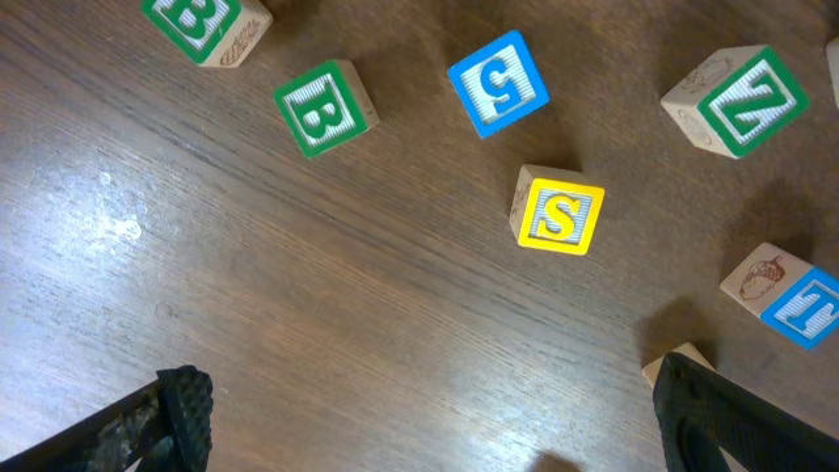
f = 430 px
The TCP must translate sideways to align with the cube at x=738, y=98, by 11.9 cm right.
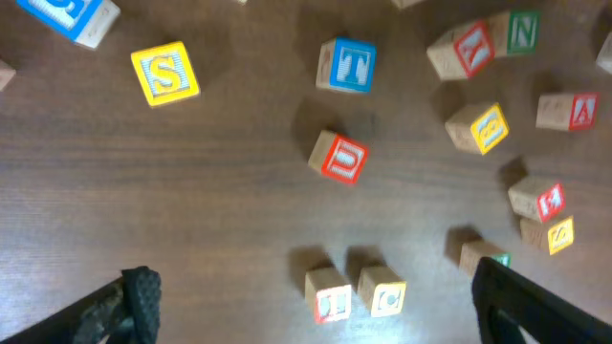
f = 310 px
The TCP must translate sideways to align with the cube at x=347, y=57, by 2.8 cm right.
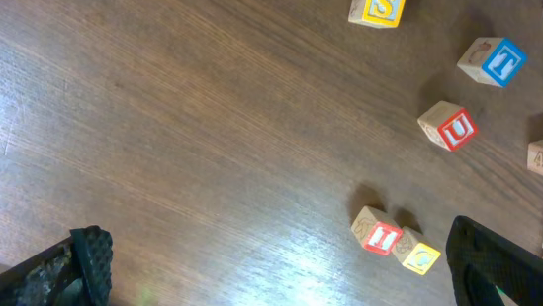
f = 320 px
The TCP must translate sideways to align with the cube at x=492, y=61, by 18.5 cm right.
